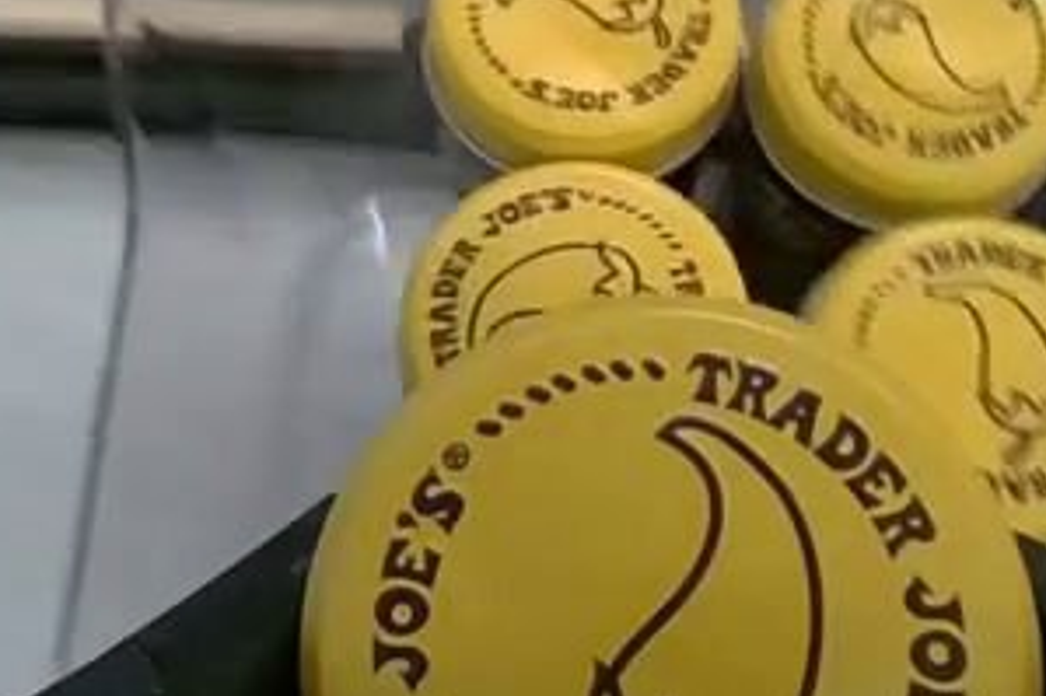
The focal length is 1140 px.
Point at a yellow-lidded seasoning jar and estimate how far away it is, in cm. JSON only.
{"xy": [673, 652], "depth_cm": 7.5}
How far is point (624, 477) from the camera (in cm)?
7.9
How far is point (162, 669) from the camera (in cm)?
7.0
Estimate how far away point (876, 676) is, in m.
0.073
